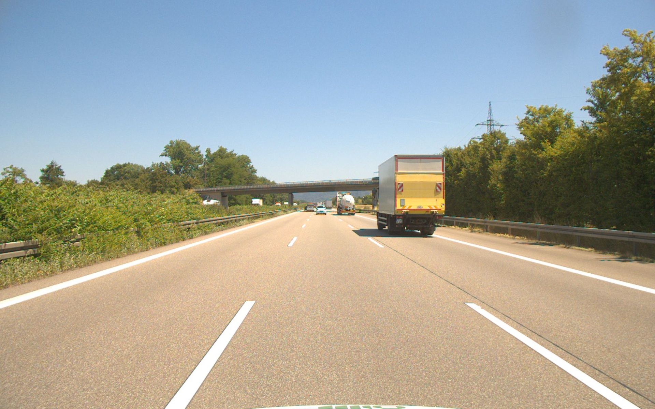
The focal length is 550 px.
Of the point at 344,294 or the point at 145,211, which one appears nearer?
the point at 344,294

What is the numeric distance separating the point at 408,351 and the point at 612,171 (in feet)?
71.3

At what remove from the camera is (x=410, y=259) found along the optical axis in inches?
615

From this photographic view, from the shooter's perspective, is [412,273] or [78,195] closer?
[412,273]

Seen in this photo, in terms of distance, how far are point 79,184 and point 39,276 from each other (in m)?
6.11

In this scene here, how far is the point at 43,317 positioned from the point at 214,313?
2.24m

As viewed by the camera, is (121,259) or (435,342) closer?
(435,342)

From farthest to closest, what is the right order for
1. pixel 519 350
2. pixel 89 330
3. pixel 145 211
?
pixel 145 211 → pixel 89 330 → pixel 519 350

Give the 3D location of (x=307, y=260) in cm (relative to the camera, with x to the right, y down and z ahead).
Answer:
(-71, 156, 1529)

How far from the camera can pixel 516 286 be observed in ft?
34.6

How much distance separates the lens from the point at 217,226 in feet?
103

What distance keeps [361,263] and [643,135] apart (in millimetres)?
14320

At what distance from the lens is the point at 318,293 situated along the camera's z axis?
376 inches

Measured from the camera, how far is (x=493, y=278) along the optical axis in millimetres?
11665

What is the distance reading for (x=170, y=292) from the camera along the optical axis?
31.0ft

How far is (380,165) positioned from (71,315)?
27.4 meters

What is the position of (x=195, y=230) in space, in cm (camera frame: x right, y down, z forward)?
(-640, 131, 2570)

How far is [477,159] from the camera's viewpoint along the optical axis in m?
45.6

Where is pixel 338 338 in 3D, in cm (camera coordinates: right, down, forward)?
(6, 150, 631)

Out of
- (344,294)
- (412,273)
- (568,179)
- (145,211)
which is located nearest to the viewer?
(344,294)

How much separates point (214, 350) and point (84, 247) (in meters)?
9.05

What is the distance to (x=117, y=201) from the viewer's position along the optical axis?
18.8 meters

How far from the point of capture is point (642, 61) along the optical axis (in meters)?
22.1
